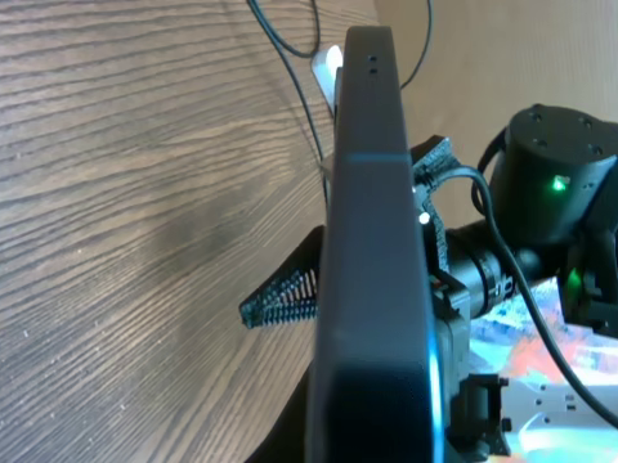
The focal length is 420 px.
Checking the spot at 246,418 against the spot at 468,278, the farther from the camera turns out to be the spot at 246,418.
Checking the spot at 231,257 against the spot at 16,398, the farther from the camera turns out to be the spot at 231,257.
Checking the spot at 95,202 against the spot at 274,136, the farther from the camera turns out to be the spot at 274,136.
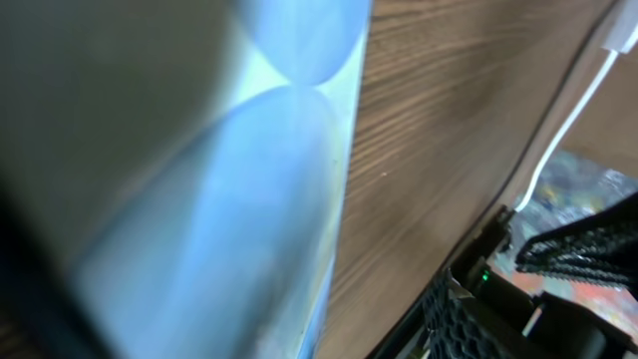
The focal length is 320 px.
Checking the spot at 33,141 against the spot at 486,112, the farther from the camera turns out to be the spot at 486,112.
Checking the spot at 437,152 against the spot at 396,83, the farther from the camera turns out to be the spot at 437,152.
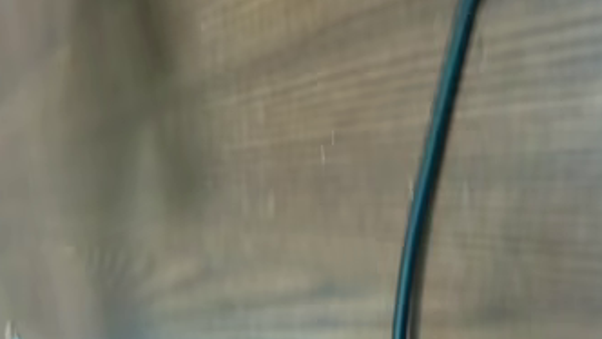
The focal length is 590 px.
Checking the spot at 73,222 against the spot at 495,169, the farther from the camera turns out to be the spot at 73,222.
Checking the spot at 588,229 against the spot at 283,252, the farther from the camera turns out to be the spot at 283,252.
